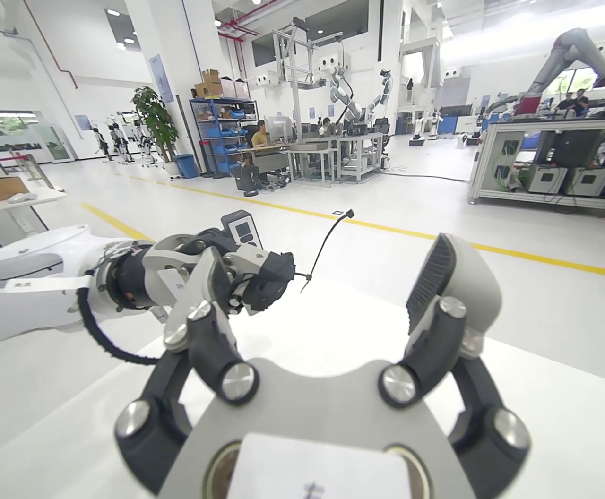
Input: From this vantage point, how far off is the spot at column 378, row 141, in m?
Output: 4.109 meters
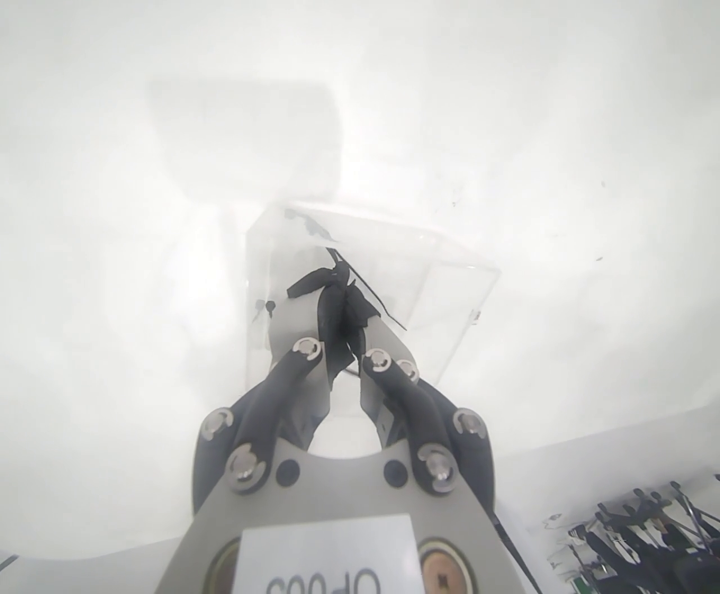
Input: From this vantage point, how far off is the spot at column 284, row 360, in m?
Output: 0.089 meters
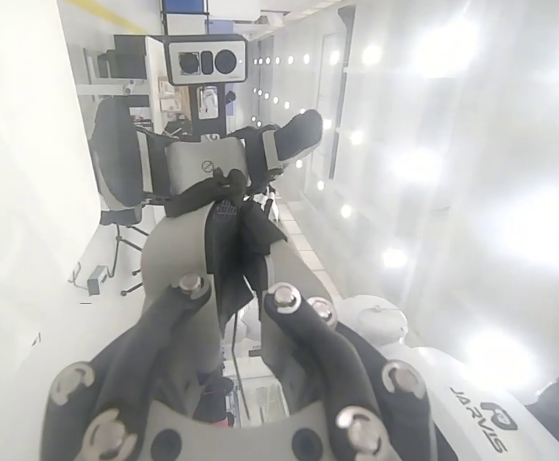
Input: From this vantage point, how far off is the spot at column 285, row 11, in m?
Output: 6.313 meters
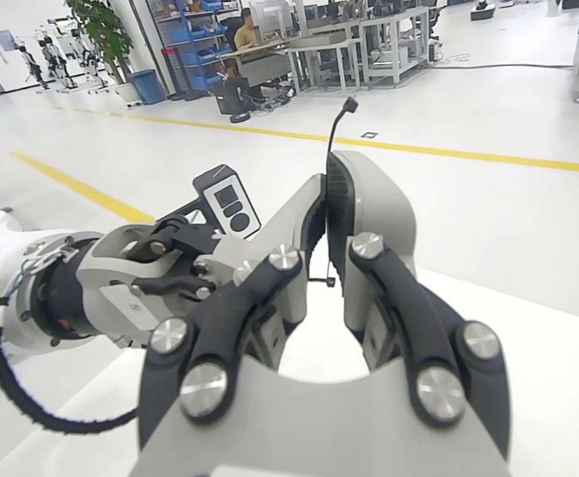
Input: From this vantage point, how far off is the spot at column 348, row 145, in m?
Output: 2.442 meters
